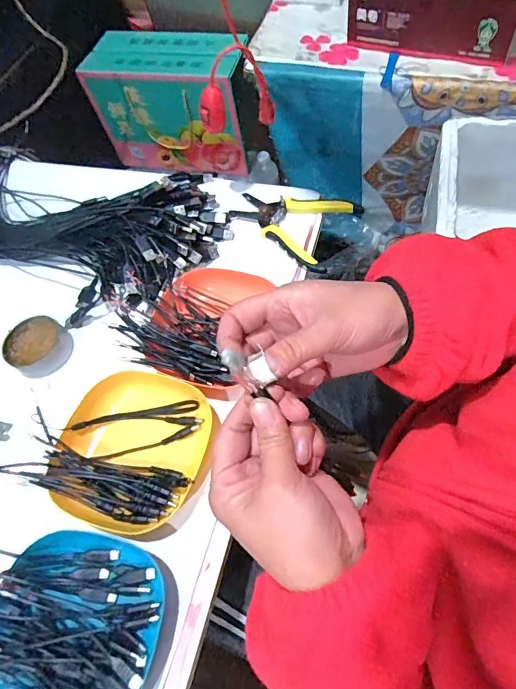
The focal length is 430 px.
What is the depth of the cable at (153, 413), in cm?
42.7
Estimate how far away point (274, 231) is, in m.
0.540
